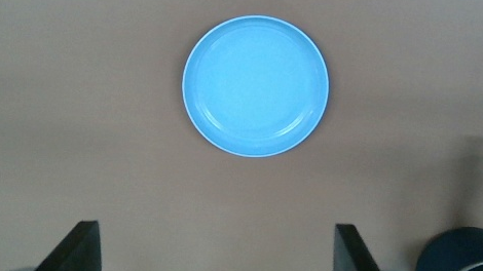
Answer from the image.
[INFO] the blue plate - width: 20cm
